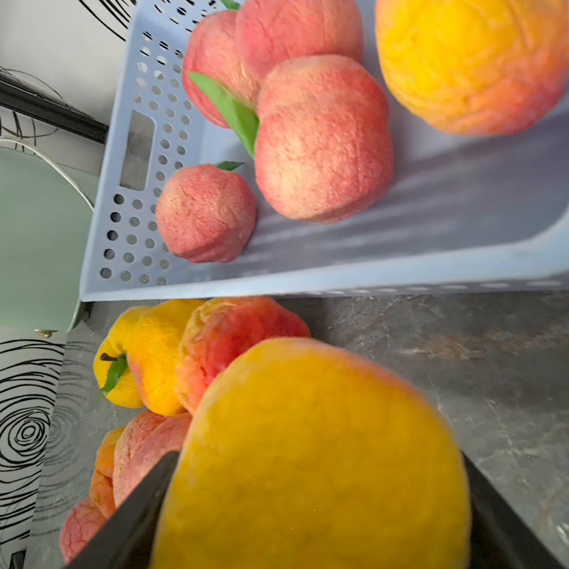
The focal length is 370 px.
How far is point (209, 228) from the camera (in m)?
0.23
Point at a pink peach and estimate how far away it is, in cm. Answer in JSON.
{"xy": [213, 57], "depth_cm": 23.0}
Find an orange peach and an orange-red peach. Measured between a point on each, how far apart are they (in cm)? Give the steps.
Orange peach: at (299, 14), depth ≈ 18.2 cm
Orange-red peach: at (325, 141), depth ≈ 14.4 cm
Gap across the image ≈ 7.1 cm
Depth gap = 18.2 - 14.4 = 3.8 cm
Total distance = √(gap across the image² + depth gap²) = √(7.1² + 3.8²) = 8.1 cm
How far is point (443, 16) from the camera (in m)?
0.11
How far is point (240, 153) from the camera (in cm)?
30.5
